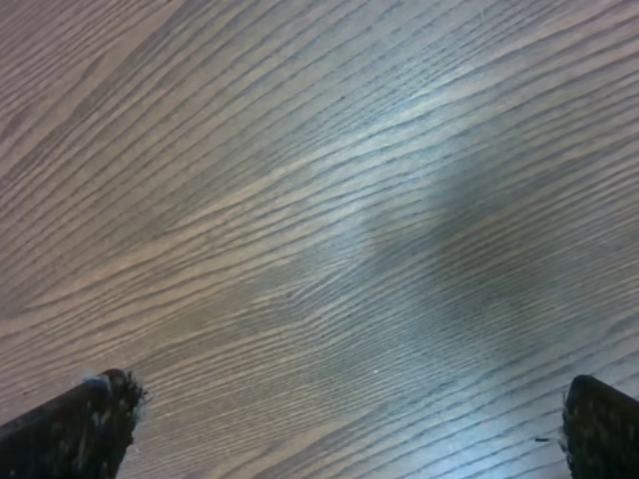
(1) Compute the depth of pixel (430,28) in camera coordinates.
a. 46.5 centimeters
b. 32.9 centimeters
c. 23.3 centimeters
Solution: c
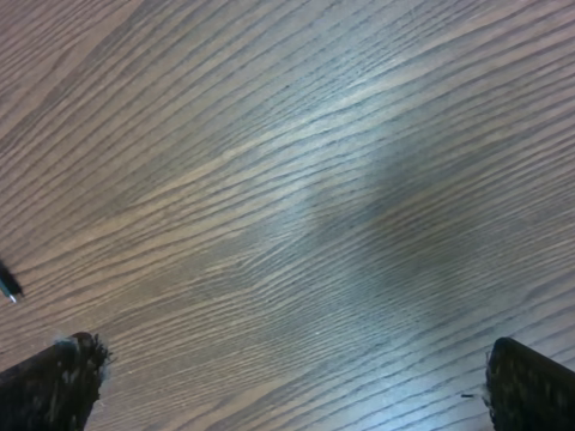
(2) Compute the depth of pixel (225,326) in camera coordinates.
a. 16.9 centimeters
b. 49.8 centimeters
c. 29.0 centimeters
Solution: c
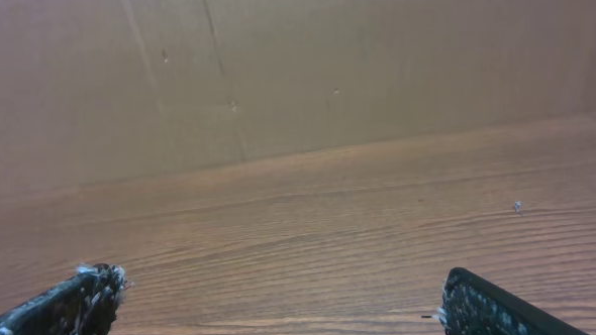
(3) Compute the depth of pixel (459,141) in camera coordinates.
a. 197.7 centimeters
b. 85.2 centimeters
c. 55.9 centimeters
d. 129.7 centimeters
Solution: c
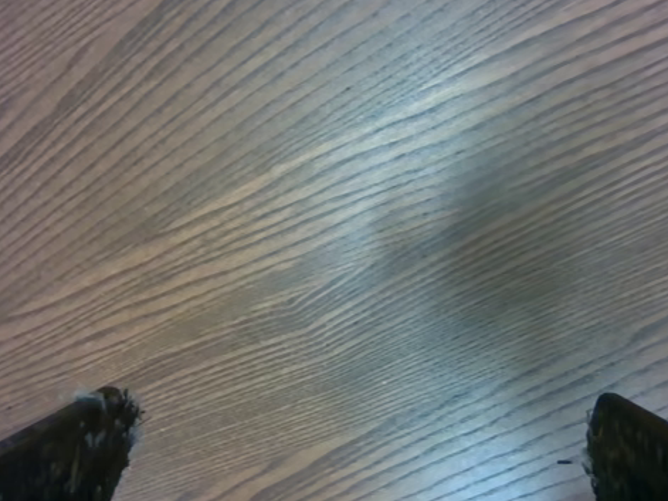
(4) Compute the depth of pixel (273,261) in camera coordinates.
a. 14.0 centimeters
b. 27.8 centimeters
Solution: b
